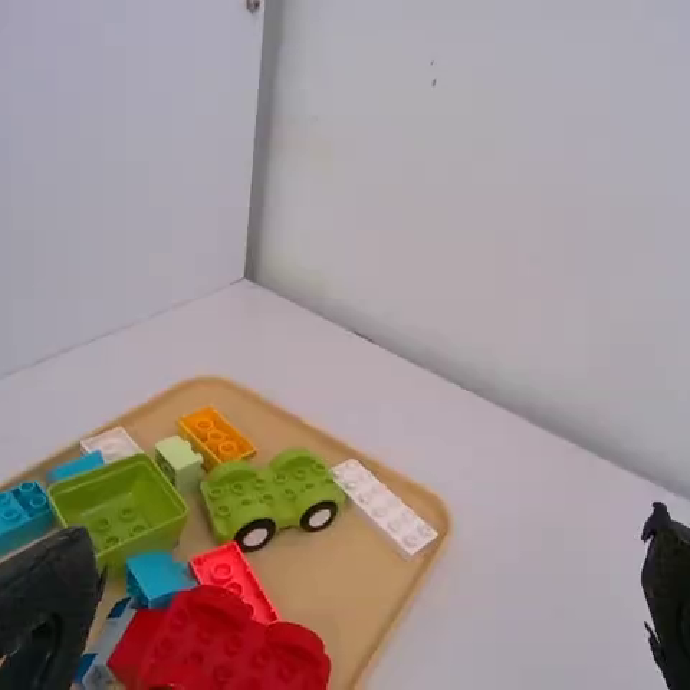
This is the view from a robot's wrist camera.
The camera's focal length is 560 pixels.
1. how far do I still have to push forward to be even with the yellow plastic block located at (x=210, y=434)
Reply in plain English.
Looking down the gripper's axis, the fingertips are behind the yellow plastic block located at (x=210, y=434) by 29.4 cm.
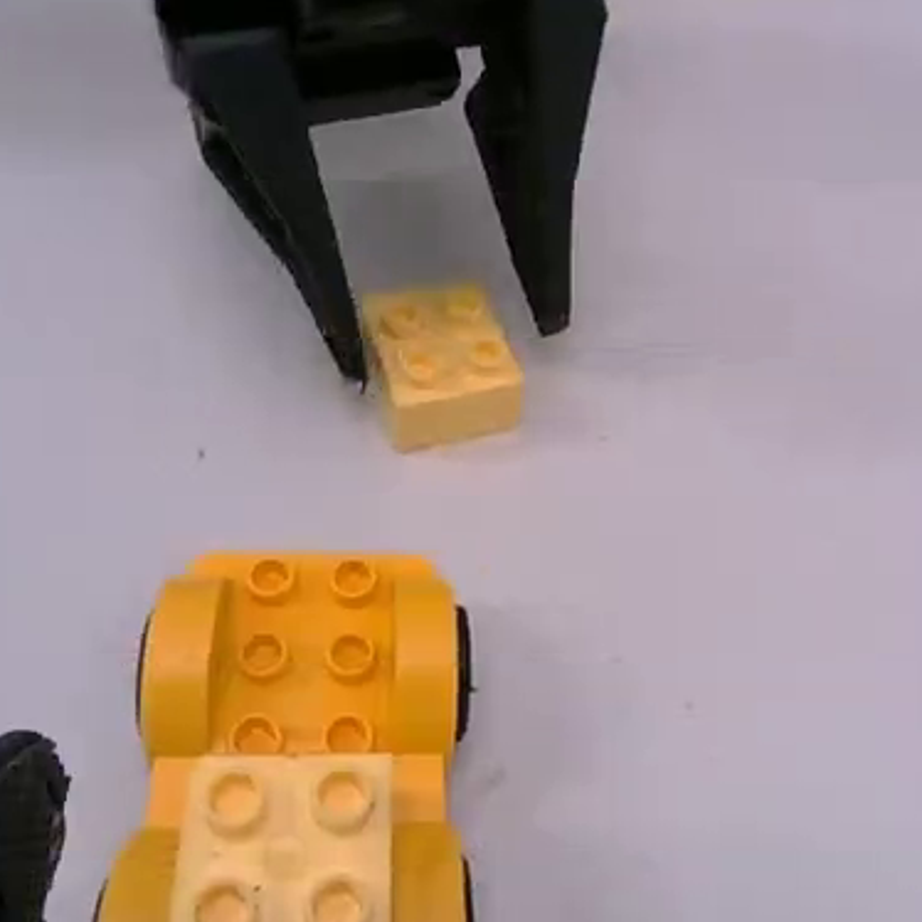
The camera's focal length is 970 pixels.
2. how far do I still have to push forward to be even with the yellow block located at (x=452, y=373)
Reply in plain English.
Looking down the gripper's axis, the fingertips are behind the yellow block located at (x=452, y=373) by 14.6 cm.
